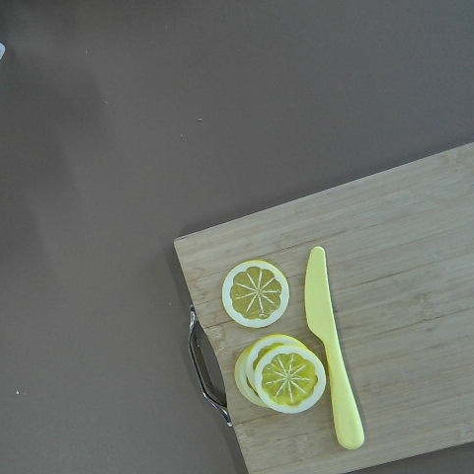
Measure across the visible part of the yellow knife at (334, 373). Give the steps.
Physical span ~ 16.7 cm
Endpoints: (309, 255), (350, 448)
Apparent span = sqrt((350 - 309)**2 + (448 - 255)**2) = 197 px
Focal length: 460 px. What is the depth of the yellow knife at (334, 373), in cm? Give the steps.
Distance from the camera = focal length * physical span / apparent span = 460 * 16.7 / 197 = 39.0 cm
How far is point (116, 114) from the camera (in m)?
0.436
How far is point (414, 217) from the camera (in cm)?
38.6
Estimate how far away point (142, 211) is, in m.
0.434
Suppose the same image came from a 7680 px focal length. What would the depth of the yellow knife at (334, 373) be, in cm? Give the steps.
Distance from the camera = focal length * physical span / apparent span = 7680 * 16.7 / 197 = 651.0 cm
